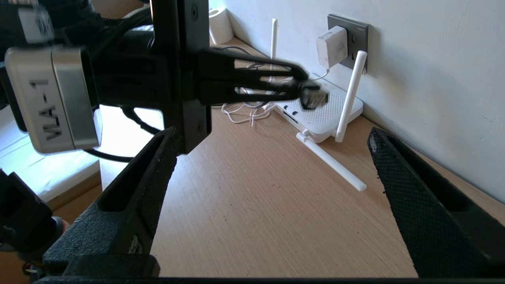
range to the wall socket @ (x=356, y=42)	16 in.
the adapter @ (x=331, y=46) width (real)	2 in.
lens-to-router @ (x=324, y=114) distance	20 in.
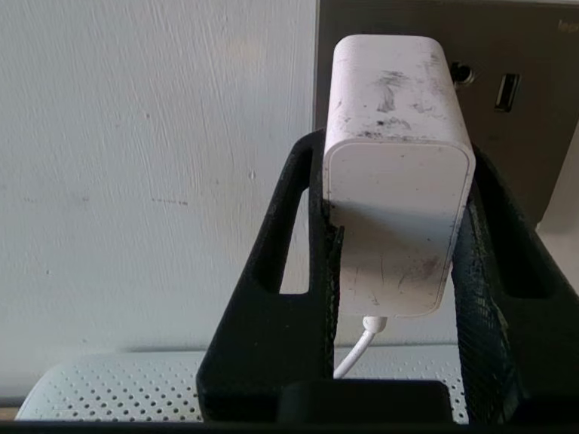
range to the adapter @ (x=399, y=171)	4 in.
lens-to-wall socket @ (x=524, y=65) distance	6 in.
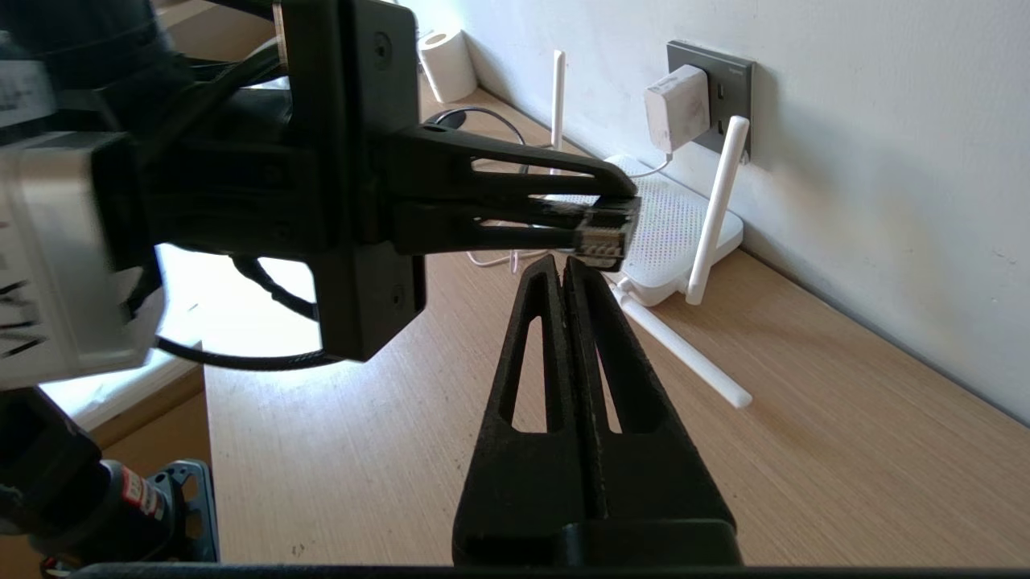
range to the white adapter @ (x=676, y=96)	16 in.
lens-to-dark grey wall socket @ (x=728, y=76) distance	16 in.
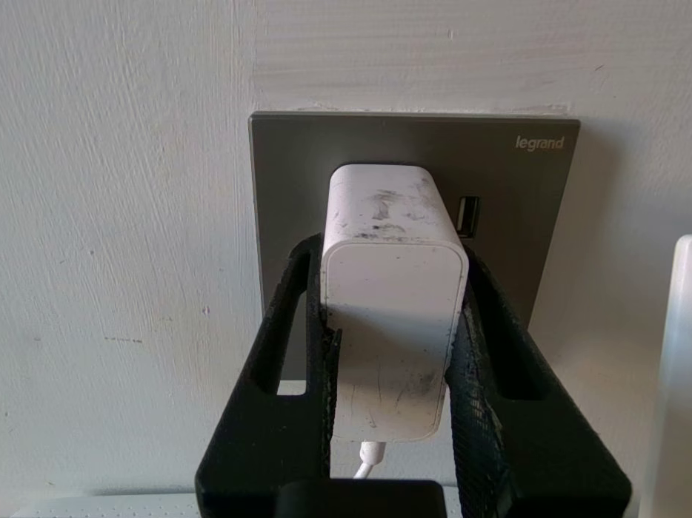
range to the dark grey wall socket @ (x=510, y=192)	5 in.
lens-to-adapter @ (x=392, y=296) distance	4 in.
